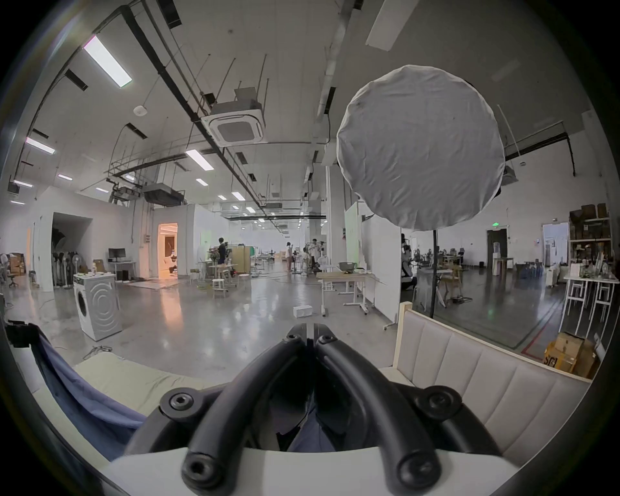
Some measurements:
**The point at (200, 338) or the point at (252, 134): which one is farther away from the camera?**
point at (252, 134)

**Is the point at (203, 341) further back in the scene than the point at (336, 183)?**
no

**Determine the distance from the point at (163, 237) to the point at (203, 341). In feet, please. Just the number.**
20.9

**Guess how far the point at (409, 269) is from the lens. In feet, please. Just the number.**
15.3

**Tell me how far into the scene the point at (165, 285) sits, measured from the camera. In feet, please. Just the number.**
15.7

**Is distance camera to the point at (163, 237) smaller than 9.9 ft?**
no

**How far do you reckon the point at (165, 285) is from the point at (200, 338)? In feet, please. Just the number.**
14.1

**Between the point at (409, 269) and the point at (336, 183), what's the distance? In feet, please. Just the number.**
12.0

